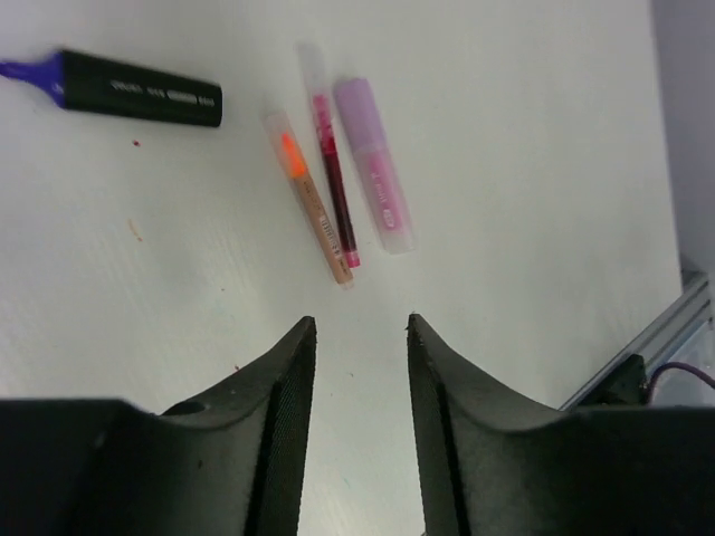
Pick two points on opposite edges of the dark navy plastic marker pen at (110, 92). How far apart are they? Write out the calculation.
True span: about 2.6 cm
Edge pixels: (105, 114), (118, 60)
Span in the image = sqrt((118 - 105)^2 + (114 - 60)^2) = 56 px
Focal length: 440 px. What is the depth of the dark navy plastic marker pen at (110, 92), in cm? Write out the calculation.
Depth = focal length * true span / span in the image = 440 * 2.6 / 56 = 20.4 cm
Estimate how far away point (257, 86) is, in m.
0.259
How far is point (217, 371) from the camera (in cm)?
25.8
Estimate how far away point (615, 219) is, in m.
0.481
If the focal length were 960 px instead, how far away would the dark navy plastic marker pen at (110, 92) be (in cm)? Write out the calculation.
Depth = focal length * true span / span in the image = 960 * 2.6 / 56 = 44.6 cm
